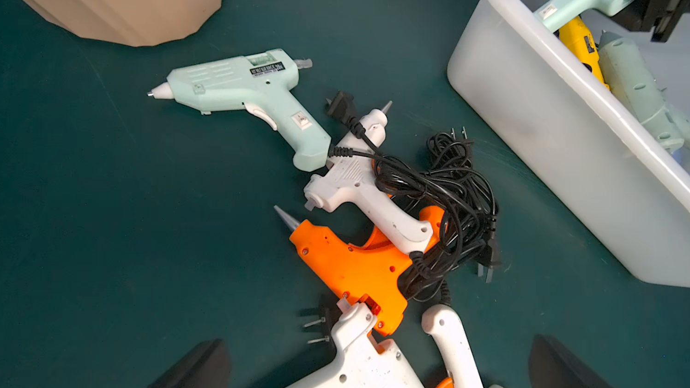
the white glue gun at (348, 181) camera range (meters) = 0.240
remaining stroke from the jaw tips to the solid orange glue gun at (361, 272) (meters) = 0.107
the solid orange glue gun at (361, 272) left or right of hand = left
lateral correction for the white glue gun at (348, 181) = left
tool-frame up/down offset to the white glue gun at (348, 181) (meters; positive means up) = -0.031
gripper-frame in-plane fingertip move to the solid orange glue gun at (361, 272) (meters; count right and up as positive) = -0.015, -0.078
